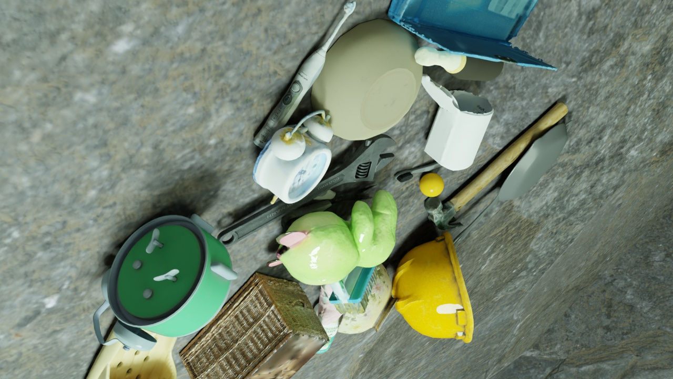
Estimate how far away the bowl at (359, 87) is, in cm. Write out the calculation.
Opposite edges: (366, 21), (366, 139)
Real span across the view ≈ 14.0 cm
Span in the image = 139 - 21 = 118 px
Focal length ≈ 480 px
Depth = focal length · real span / span in the image = 480 · 14.0 / 118 = 56.9 cm
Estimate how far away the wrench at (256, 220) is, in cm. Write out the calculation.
Opposite edges: (224, 245), (393, 139)
Real span across the view ≈ 26.2 cm
Span in the image = √((393 - 224)² + (245 - 139)²) = 199 px
Depth = focal length · real span / span in the image = 480 · 26.2 / 199 = 63.2 cm
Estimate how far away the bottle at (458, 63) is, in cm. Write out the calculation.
Opposite edges: (414, 57), (499, 74)
Real span across the view ≈ 11.0 cm
Span in the image = √((499 - 414)² + (74 - 57)²) = 87 px
Depth = focal length · real span / span in the image = 480 · 11.0 / 87 = 60.7 cm
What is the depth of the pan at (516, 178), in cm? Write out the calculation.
Opposite edges: (555, 125), (460, 240)
Real span across the view ≈ 30.0 cm
Span in the image = √((555 - 460)² + (240 - 125)²) = 149 px
Depth = focal length · real span / span in the image = 480 · 30.0 / 149 = 96.6 cm
